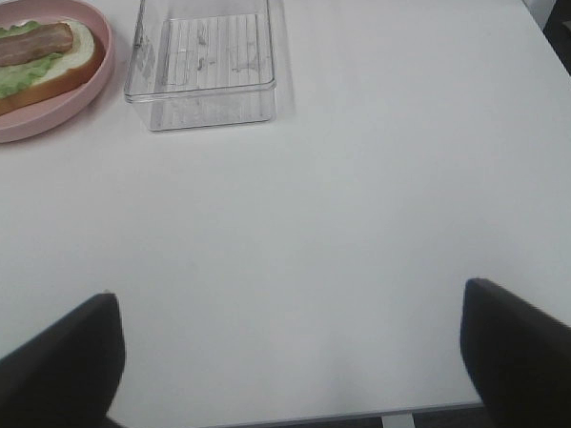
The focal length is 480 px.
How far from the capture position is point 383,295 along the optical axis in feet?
1.137

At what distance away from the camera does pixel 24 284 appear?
369 millimetres

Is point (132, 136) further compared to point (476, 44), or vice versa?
point (476, 44)

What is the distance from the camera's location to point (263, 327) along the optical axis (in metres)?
0.340

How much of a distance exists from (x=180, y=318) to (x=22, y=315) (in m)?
0.118

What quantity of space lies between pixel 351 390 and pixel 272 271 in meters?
0.100

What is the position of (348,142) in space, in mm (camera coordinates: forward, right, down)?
(424, 56, -64)

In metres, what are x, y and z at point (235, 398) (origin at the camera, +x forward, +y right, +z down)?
(0.316, -0.032, 0.120)

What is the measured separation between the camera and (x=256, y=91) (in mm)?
409

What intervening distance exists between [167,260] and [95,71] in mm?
234

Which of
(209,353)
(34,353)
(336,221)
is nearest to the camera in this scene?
(34,353)

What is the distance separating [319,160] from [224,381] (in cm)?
19.7

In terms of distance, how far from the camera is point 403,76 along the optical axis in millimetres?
464

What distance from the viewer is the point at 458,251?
362 mm

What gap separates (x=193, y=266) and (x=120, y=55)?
0.275 meters

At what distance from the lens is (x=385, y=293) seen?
34.7 centimetres

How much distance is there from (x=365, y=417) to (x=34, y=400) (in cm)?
26.4

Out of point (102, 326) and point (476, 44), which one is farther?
point (476, 44)

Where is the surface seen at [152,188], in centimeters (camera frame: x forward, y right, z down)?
(41.1, -11.5, -2.2)

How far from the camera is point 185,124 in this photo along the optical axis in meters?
0.440

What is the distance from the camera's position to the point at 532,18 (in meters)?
0.498

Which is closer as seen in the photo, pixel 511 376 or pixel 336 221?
pixel 511 376

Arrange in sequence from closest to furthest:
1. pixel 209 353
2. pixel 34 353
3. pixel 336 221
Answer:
1. pixel 34 353
2. pixel 209 353
3. pixel 336 221
